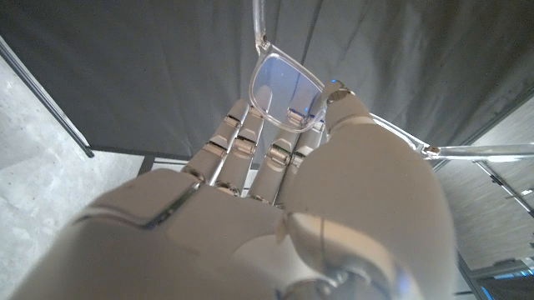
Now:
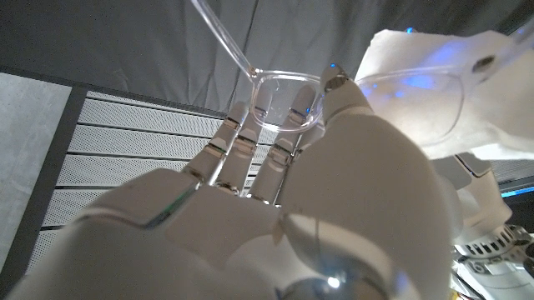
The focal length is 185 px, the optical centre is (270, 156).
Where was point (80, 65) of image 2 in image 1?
[158, 139]
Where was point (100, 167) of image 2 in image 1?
hidden
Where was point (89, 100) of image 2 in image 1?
[156, 164]
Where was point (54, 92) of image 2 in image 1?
[133, 161]
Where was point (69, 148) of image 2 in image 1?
hidden
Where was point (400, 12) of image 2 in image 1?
[446, 52]
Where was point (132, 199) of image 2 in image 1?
on the gripper
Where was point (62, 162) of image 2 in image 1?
hidden
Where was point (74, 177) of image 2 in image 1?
hidden
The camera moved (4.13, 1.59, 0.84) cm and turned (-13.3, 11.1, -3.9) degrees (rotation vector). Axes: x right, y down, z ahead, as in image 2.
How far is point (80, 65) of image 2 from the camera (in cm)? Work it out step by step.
In image 1: (158, 139)
Lens distortion: small, but non-square pixels can throw off triangulation
Depth by eye ≈ 58.1 cm
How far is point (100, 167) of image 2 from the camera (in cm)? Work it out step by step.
In image 1: hidden, so can't triangulate
Depth by eye ≈ 114.7 cm
